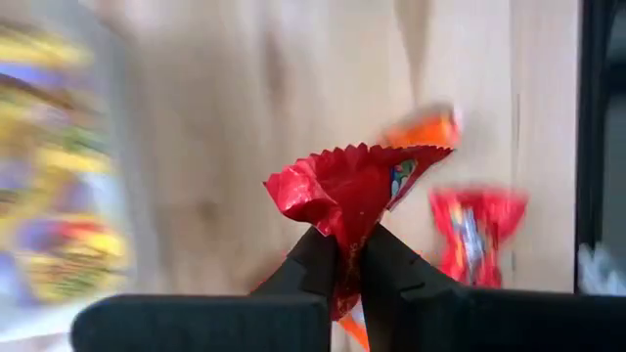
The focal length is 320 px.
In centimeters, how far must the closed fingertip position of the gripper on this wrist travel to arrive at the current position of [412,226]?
14.1

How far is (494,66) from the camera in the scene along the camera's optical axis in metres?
0.224

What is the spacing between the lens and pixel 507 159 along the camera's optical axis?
233mm

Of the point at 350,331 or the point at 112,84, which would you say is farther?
the point at 350,331

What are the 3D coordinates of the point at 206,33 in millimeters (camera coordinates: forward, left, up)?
(210, 72, 97)

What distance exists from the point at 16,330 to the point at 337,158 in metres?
0.220

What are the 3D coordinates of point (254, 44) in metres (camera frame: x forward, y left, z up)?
(0.212, 0.040, 0.090)

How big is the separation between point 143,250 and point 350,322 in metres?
0.152

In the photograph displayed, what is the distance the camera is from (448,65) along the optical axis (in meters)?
0.222

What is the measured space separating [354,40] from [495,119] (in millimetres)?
117

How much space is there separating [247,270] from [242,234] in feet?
0.091

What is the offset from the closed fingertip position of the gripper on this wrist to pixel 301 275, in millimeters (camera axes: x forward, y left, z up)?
(-43, 13, -1)

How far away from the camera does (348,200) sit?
8.3cm

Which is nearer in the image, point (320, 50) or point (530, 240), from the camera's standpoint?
point (320, 50)

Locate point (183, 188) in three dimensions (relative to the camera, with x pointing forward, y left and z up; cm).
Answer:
(22.1, 9.2, -0.7)

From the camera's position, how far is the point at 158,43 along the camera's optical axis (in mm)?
208

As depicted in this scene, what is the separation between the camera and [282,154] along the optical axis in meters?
0.223

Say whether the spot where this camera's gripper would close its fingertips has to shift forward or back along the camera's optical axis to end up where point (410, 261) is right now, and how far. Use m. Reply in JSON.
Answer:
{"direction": "back", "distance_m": 0.037}

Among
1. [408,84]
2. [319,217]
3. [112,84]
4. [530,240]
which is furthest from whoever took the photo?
[530,240]

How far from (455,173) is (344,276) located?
0.176 metres

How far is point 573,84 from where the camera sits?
22.9 centimetres

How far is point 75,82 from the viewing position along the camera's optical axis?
0.173 metres

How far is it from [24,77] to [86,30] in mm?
43

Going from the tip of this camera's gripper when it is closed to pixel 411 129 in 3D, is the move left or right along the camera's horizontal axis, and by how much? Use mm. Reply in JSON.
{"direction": "right", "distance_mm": 58}

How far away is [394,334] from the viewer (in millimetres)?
61

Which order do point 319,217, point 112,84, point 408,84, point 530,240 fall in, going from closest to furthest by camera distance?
1. point 319,217
2. point 112,84
3. point 408,84
4. point 530,240
